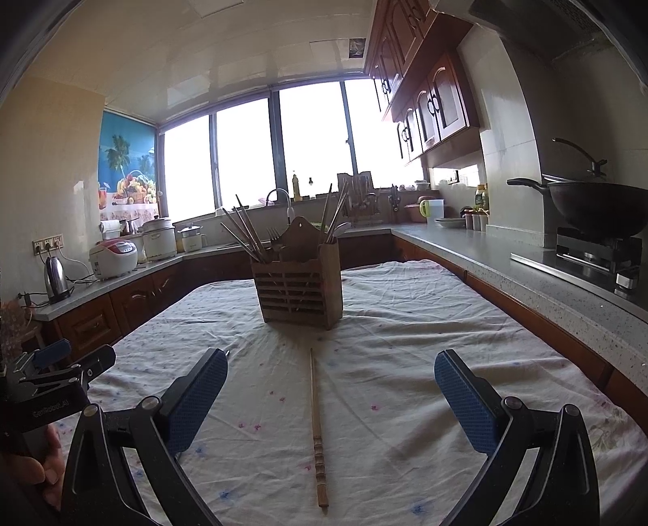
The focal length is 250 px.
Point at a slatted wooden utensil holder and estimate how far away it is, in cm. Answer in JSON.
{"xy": [298, 289], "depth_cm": 38.5}
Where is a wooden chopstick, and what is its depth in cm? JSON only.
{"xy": [320, 470], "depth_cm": 14.3}
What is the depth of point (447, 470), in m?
0.121
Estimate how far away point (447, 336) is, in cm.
30.0
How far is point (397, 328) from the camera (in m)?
0.345
